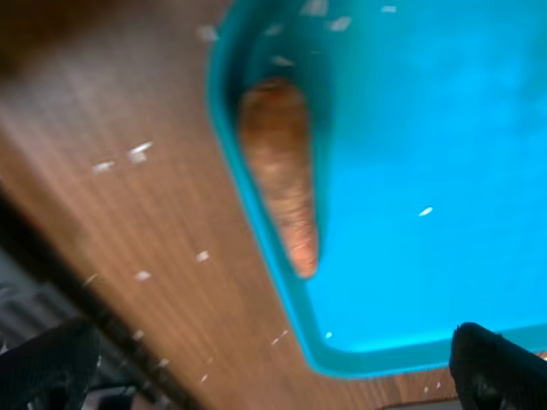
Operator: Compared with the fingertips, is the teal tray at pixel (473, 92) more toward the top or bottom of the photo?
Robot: top
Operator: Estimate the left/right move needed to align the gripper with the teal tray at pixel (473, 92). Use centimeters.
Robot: 8.0 cm right
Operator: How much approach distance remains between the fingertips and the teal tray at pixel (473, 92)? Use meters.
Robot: 0.081 m
